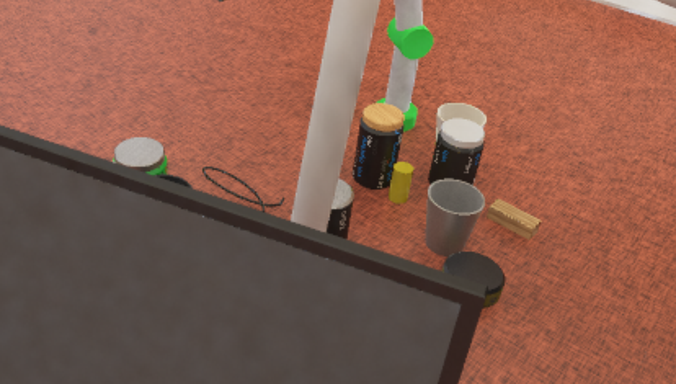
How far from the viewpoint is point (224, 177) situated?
4.051 ft

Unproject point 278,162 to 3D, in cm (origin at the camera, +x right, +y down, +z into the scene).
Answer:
(-10.5, -5.2, 128.5)

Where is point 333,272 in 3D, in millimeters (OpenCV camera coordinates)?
(-3, 38, 360)

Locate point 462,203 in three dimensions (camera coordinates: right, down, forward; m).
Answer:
(0.186, 0.015, 1.158)

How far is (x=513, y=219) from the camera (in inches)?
47.38

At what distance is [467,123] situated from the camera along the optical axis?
1.238m

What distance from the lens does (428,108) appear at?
4.864 ft

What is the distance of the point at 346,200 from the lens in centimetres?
105.0

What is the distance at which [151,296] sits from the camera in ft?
1.383

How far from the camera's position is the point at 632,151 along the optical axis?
1.441 m

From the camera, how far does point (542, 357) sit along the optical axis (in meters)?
1.022

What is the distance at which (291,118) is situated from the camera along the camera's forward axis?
1400mm

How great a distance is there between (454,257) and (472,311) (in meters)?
0.761
